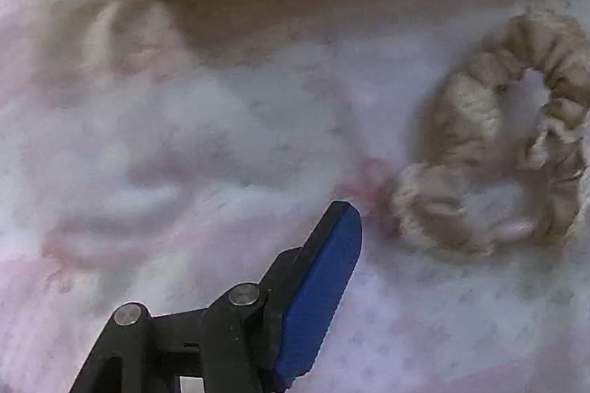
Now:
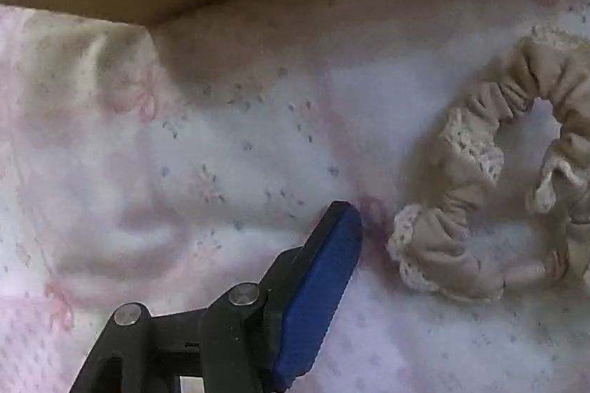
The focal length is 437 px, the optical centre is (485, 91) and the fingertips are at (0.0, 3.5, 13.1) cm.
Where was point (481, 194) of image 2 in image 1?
[480, 151]
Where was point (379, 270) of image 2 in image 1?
[377, 232]
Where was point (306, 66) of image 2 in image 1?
[315, 34]
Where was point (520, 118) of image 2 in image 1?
[513, 86]
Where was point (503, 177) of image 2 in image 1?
[499, 136]
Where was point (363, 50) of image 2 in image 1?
[370, 22]
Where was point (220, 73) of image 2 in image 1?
[233, 38]
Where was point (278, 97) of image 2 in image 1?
[287, 61]
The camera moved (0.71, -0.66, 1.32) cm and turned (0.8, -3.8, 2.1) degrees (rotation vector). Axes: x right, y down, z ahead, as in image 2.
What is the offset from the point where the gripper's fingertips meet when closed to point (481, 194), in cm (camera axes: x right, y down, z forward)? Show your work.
Match in image 1: (480, 151)
Lens distortion: small
Corrected for the turn = (480, 151) rotated by (-0.8, 3.8, -2.1) degrees = (511, 157)
Shift in y = 157 - 194 = -37 px
Pixels from centre = 157 - 91 = 66 px
Depth = (focal length * move down - pixels from centre * move ahead) / shift = (437 * (-0.66) - 66 * 1.32) / (-37) = (-288.42 - 87.12) / (-37) = -375.54 / (-37) = 10.1 cm
Right of the camera = (x - centre x) * depth / focal length = (481 - 485) * 10.1 / 437 = -0.1 cm
Down from the camera = (y - centre y) * depth / focal length = (194 - 91) * 10.1 / 437 = 2.4 cm
Offset = (right, down, depth) - fingertips = (-0.1, 2.4, 10.1) - (0.0, 3.5, 13.1) = (-0.1, -1.1, -3.0) cm
Between the fingers? maybe
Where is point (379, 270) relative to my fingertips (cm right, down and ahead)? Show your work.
Match in image 1: (377, 232)
Lens distortion: too large to triangulate
Depth ~ 11.1 cm
Right of the camera ~ -2.9 cm
Down from the camera ~ 4.9 cm
Offset = (right, down, depth) - fingertips = (-2.9, 4.9, 11.1) - (0.0, 3.5, 13.1) = (-2.9, 1.4, -2.0) cm
Between the fingers? maybe
